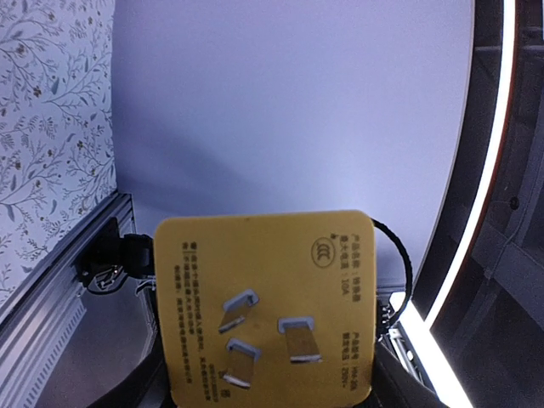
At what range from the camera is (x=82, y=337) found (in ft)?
1.512

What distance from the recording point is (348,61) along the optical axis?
24.02 inches

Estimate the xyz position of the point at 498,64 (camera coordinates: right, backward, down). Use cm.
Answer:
(196.4, -176.1, -116.0)

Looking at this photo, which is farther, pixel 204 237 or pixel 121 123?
pixel 121 123

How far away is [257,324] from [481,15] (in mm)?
2928

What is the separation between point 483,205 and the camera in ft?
5.507

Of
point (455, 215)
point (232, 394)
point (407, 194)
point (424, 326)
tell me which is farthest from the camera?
point (455, 215)

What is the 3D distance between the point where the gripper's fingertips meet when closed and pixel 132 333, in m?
0.838

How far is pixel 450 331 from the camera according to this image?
7.649 ft

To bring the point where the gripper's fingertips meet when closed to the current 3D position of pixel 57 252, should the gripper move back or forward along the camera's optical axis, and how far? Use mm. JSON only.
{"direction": "forward", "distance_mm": 318}

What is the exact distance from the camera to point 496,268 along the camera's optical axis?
6.088 ft

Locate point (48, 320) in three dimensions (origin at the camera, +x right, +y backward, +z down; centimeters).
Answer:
(-37.0, -36.1, 20.2)

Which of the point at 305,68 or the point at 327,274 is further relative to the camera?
the point at 305,68

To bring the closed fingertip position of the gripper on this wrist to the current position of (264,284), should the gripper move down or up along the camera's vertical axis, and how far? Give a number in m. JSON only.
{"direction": "up", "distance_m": 0.031}

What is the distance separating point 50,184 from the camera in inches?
15.22

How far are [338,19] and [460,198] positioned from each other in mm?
2462

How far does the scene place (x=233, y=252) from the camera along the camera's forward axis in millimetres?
72

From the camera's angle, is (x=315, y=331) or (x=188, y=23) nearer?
(x=315, y=331)

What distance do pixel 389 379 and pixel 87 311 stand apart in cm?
62.6

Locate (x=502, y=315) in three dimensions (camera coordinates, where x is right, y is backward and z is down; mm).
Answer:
(1933, -1730, 963)

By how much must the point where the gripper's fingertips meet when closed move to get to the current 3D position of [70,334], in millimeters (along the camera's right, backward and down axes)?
(-377, -326, 203)

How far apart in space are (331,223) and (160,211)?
2.475 feet

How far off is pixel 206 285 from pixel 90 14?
610 mm

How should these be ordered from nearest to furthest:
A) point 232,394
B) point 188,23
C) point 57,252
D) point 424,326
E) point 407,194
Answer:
point 232,394
point 57,252
point 188,23
point 424,326
point 407,194

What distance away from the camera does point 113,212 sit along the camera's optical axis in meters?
0.642

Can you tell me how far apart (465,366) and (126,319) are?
288.4cm

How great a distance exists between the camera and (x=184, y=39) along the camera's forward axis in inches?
23.08
